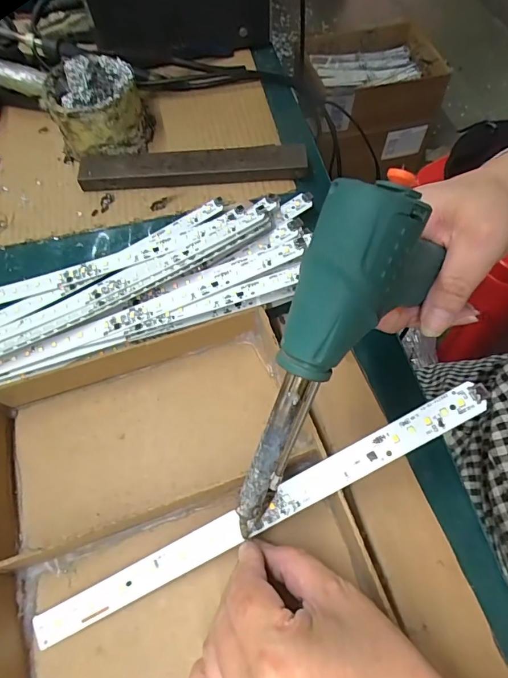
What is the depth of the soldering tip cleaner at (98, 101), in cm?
39.8
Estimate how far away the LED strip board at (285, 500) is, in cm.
24.2
